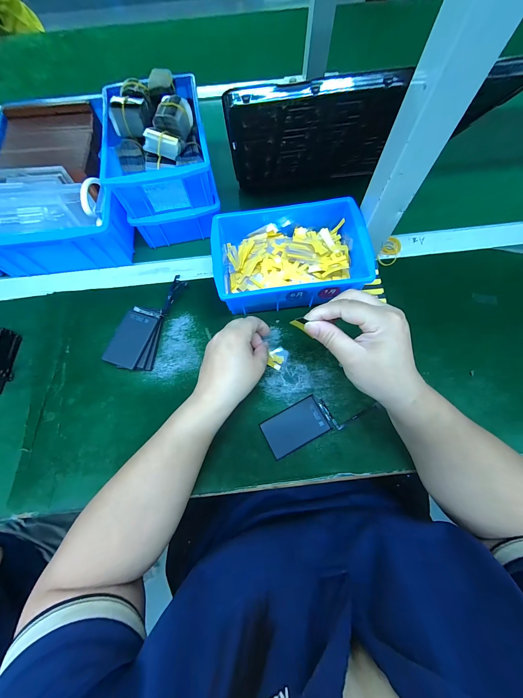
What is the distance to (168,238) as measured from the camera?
0.41m

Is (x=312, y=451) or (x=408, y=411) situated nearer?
(x=408, y=411)

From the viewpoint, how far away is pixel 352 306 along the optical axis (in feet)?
0.71

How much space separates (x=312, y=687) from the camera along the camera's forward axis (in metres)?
0.14

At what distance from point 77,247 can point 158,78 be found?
0.26 m

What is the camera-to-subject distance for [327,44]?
49.5 cm

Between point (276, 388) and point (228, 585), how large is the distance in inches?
7.75

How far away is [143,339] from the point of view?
1.143 ft

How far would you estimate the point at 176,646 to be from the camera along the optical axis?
0.559 feet

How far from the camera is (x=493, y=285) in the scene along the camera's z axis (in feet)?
1.32

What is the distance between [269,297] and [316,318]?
0.12m

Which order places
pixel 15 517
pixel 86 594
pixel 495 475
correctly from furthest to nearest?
pixel 15 517 > pixel 495 475 > pixel 86 594

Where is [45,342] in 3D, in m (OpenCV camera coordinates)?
(-0.306, -0.009, 0.366)

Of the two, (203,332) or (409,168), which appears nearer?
(409,168)

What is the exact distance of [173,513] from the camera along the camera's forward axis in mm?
256

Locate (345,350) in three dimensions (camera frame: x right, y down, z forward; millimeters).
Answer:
(72, 1, 222)

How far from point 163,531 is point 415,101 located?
1.494ft

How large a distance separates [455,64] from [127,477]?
435 millimetres

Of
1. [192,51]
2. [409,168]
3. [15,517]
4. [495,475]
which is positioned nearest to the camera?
[495,475]

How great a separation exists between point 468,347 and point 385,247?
0.609 feet

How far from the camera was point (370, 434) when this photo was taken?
317 mm

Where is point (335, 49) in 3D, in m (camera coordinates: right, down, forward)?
(0.145, -0.586, 0.503)
